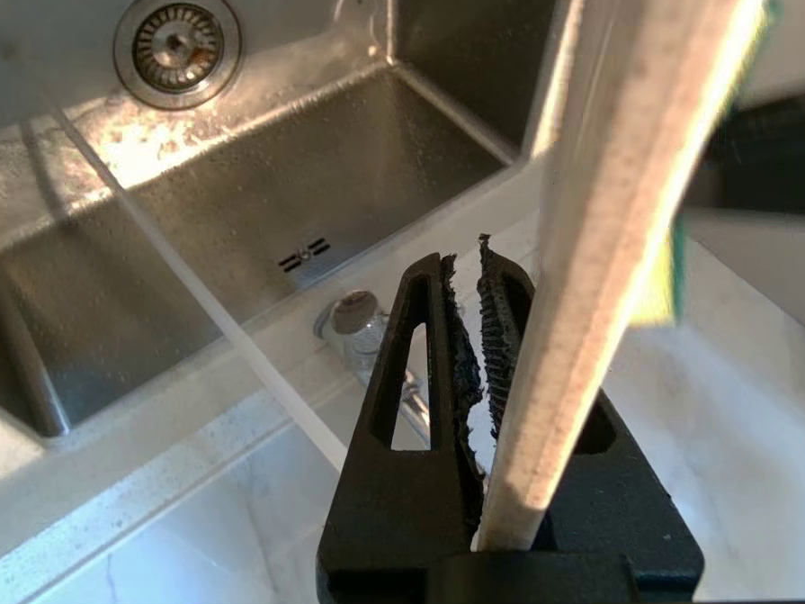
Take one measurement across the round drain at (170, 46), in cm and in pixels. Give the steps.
Actual size ≈ 11.1 cm
Endpoints: (114, 46), (239, 46)
Apparent size = 239 - 114 = 125 px
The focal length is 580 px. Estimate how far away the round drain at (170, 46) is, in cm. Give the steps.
Depth = focal length × actual size / apparent size = 580 × 11.1 / 125 = 51.5 cm
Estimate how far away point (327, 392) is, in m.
0.566
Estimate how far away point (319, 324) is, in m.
0.549
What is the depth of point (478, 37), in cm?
57.3
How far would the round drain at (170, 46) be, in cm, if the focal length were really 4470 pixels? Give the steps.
Depth = focal length × actual size / apparent size = 4470 × 11.1 / 125 = 396.9 cm
